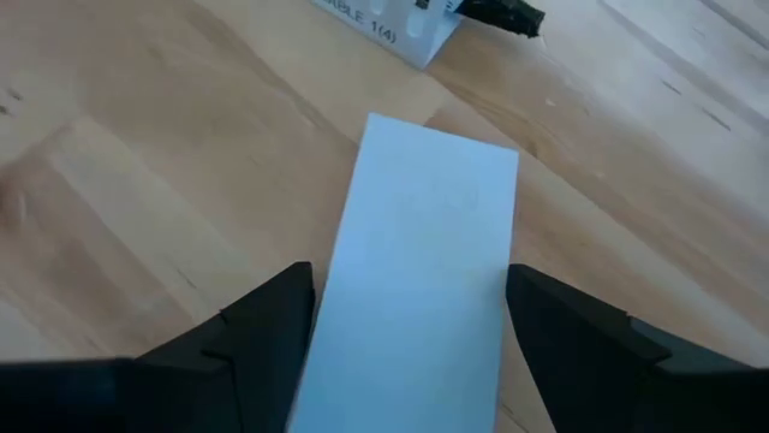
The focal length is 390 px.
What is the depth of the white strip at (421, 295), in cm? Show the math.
Physical span: about 5.0 cm
Endpoints: (329, 272), (504, 316)
Span in the image = sqrt((504 - 329)^2 + (316 - 272)^2) = 180 px
Distance from the camera = focal length * physical span / span in the image = 390 * 5.0 / 180 = 10.8 cm
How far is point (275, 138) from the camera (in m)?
0.13
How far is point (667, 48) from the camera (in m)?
0.16
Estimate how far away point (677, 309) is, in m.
0.13
